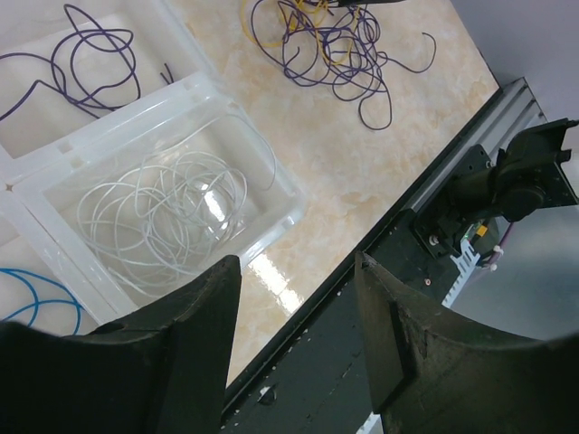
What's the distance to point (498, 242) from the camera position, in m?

0.511 m

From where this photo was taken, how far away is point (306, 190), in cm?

37.3 cm

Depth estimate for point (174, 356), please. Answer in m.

0.071 m

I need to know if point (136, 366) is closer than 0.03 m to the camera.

No

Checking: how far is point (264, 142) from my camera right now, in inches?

12.3 in

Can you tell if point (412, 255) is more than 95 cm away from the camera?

No

